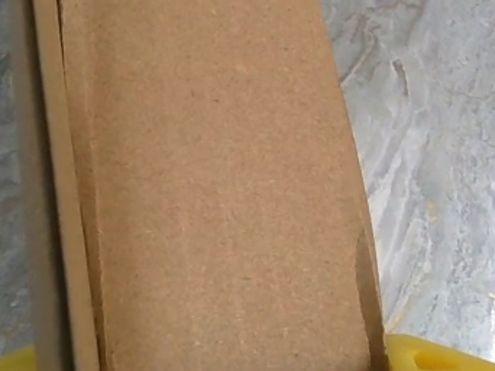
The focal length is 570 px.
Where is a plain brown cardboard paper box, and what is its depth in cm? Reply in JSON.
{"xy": [212, 365], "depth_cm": 7.4}
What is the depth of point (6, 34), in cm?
32.8
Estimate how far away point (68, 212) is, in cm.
7.0
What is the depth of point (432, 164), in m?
0.307
